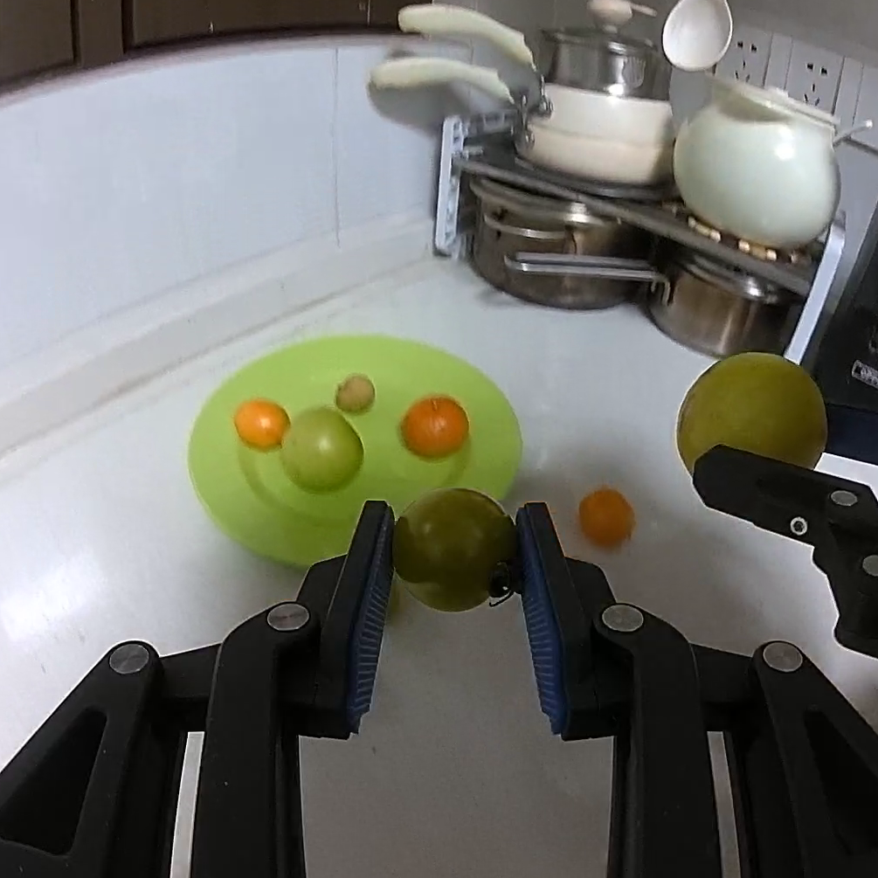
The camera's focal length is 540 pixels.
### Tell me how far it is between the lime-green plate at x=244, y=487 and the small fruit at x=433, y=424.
It comes to 12.7 centimetres.

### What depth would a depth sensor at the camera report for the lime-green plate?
It's roughly 31.1 centimetres from the lens.

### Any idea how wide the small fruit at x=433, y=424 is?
That'd be about 4.3 centimetres.

